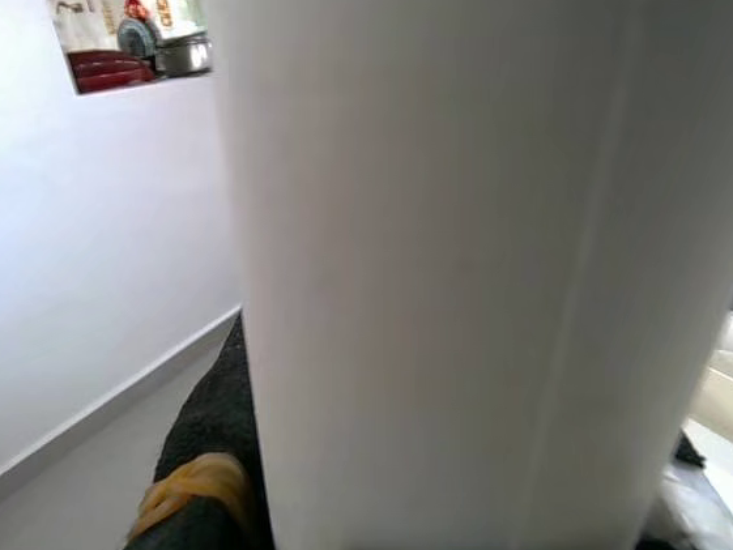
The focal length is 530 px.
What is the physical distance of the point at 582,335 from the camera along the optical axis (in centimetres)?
5.1

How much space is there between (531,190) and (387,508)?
3.8 cm

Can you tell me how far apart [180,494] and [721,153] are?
0.072 m

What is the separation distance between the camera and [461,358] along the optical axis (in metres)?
0.052

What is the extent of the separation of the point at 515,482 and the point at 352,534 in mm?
20

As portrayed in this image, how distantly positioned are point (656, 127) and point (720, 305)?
0.021 meters

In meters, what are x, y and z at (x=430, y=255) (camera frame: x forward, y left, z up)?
(0.050, -0.006, 0.002)

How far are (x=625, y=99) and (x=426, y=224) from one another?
0.066ft

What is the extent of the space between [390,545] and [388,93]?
1.95 inches

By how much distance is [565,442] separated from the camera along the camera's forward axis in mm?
55

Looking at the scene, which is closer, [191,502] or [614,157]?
[614,157]

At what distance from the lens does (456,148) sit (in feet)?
0.154

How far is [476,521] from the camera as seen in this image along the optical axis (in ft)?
0.192

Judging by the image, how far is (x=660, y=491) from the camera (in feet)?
0.212

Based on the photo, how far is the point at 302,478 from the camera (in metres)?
0.062

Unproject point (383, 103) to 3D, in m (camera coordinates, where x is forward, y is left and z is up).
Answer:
(0.047, -0.002, 0.016)

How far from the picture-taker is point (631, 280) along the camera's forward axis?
5.0 centimetres

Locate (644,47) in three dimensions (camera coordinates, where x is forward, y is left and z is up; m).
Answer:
(0.043, -0.023, 0.019)

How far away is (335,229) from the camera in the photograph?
0.168ft
